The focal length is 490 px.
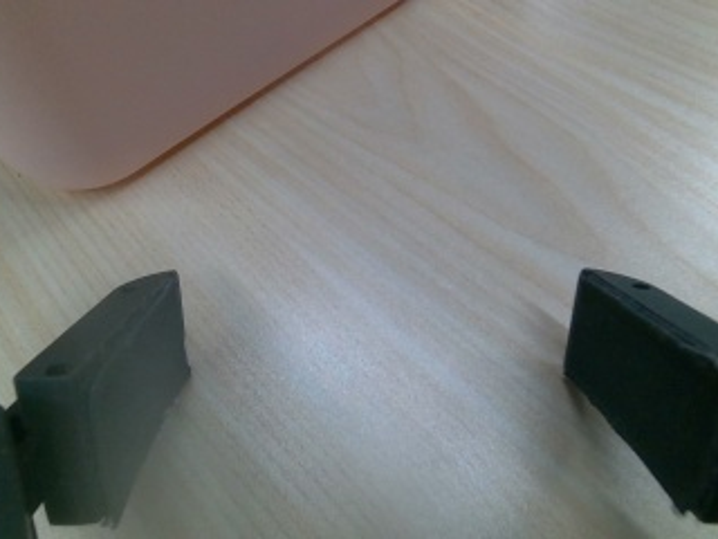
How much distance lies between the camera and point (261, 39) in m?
0.124

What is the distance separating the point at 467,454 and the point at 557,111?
0.100 metres

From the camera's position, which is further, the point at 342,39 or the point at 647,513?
the point at 342,39

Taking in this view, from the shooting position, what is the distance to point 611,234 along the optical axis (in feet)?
0.402

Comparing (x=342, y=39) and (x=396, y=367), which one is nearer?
(x=396, y=367)

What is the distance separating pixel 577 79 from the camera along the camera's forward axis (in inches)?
5.85

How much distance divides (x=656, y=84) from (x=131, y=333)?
15.8cm

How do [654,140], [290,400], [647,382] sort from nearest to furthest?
[647,382] → [290,400] → [654,140]

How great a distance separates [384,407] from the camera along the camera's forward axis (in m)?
0.100

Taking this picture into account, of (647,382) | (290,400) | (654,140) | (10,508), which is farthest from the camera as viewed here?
(654,140)

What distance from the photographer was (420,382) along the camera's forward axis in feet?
0.337

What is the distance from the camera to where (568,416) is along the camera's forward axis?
101mm

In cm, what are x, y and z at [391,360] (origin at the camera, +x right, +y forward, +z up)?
(0.7, 10.5, -1.9)

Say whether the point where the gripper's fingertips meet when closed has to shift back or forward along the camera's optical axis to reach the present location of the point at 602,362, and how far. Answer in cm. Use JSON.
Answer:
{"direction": "back", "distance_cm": 2.8}

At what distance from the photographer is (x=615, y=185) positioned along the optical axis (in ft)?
0.426

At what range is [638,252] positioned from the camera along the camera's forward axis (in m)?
0.120

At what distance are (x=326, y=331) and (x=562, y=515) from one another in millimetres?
57

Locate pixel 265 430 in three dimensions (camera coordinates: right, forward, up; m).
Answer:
(-0.019, 0.096, -0.032)

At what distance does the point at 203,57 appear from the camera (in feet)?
0.372

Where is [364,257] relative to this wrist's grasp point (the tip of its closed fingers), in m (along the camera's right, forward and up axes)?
(-0.002, 0.004, 0.011)

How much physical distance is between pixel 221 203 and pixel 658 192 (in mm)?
113

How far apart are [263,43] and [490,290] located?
85mm

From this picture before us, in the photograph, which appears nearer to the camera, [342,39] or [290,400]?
[290,400]

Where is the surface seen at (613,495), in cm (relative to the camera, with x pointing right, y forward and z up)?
(4.8, 9.4, -4.3)

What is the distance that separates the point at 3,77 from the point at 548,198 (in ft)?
0.405

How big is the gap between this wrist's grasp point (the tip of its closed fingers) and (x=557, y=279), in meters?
0.044

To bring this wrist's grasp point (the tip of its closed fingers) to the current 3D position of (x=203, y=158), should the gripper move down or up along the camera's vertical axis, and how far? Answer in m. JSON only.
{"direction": "up", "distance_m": 0.038}
